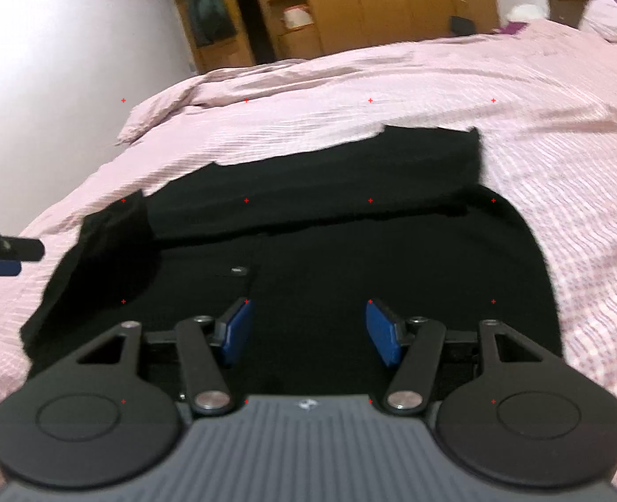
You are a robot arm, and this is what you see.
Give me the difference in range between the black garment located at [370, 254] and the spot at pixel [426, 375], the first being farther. 17.7 centimeters
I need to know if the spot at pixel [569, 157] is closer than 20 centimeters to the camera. no
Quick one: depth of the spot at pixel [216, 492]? 3.7 centimeters
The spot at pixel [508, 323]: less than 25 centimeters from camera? yes
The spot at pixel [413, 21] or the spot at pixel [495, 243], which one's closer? the spot at pixel [495, 243]
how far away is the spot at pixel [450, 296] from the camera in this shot 18.9 centimeters
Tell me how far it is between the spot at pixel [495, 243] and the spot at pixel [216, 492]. 23.1 centimeters
